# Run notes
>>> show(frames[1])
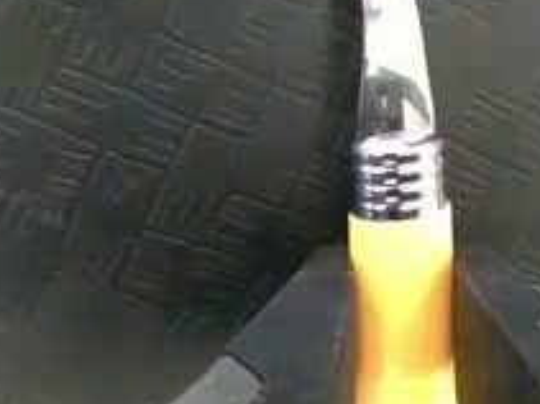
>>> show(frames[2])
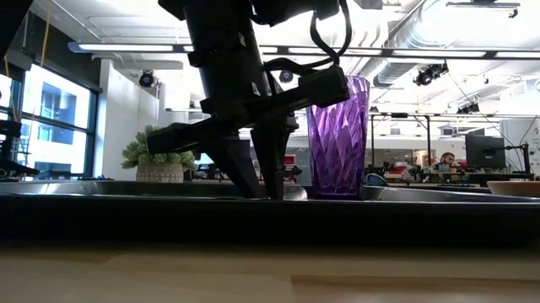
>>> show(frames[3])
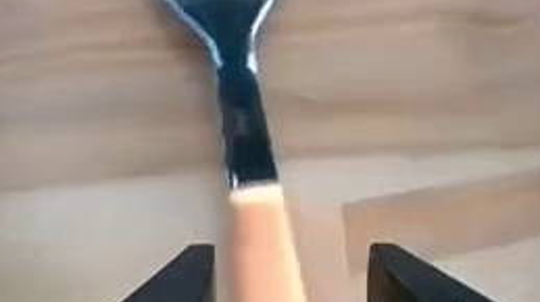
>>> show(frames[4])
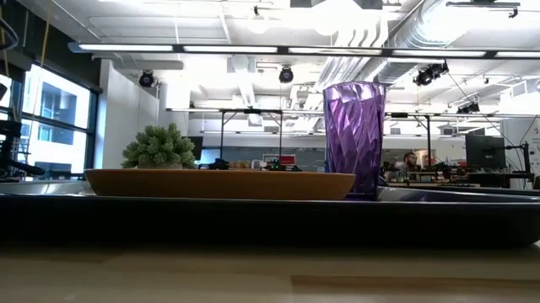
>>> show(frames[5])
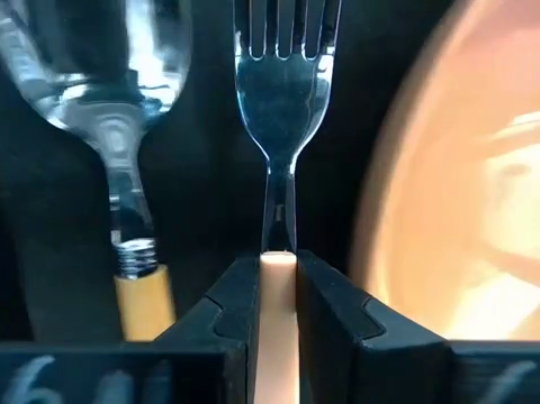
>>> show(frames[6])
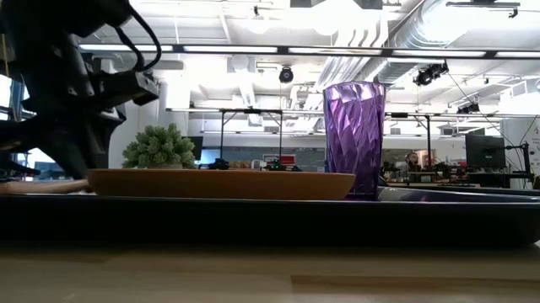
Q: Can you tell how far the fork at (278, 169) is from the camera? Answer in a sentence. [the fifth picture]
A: The fork at (278, 169) sits about 102 millimeters away.
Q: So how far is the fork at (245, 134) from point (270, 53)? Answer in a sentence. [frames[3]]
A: I get 16 millimeters.
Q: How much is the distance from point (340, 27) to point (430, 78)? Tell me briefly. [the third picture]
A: About 20 millimeters apart.
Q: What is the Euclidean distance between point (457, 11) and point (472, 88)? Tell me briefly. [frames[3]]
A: Estimated: 16 millimeters.
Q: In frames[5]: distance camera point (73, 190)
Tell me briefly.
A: About 95 millimeters.
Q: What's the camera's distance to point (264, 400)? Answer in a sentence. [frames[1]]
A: It's roughly 67 millimeters from the lens.
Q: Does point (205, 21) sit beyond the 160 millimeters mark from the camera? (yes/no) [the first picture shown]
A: No.
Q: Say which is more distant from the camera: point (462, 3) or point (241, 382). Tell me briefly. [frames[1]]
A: Point (462, 3), I'd say.
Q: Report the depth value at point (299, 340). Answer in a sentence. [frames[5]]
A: Its depth is about 96 millimeters.
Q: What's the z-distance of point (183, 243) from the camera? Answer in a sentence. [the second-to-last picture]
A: Its depth is about 114 millimeters.
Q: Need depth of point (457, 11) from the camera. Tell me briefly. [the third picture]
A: About 126 millimeters from the camera.
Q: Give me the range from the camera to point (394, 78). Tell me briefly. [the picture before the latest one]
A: 132 millimeters from the camera.
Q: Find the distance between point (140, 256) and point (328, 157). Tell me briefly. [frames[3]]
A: Approximately 44 millimeters.
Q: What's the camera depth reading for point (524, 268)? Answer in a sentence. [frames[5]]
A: The camera is 188 millimeters from point (524, 268).
